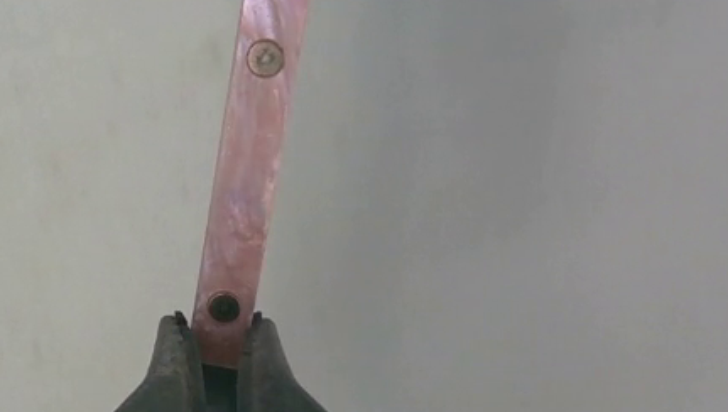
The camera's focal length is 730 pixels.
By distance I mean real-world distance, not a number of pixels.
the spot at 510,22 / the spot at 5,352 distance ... 27.6 centimeters
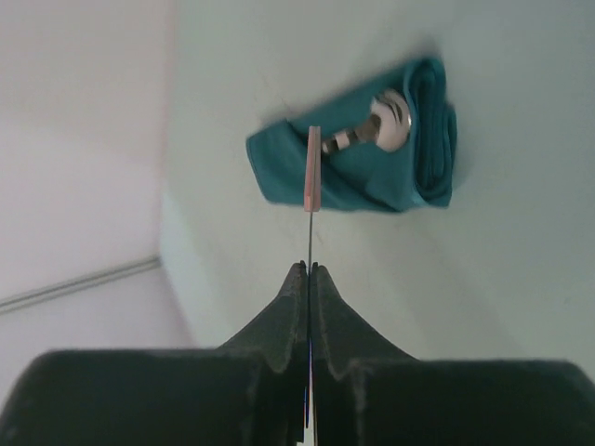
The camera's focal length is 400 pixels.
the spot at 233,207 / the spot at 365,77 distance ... 34.6 centimeters
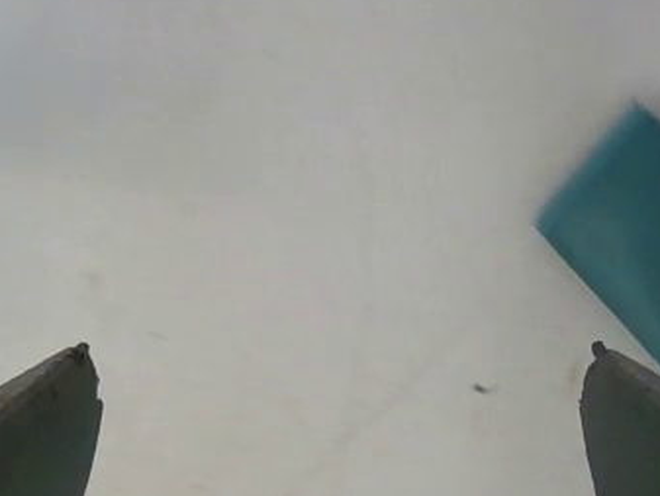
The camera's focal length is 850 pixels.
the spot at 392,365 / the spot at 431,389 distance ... 2.5 centimeters
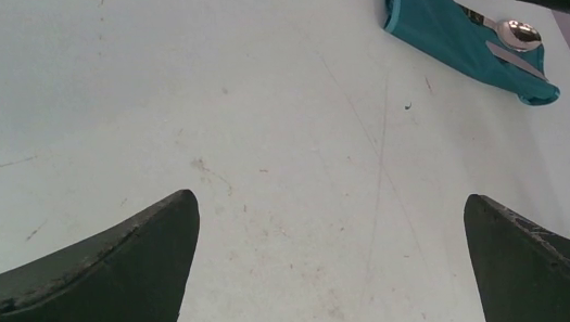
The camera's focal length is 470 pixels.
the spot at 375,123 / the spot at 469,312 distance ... 21.7 centimeters
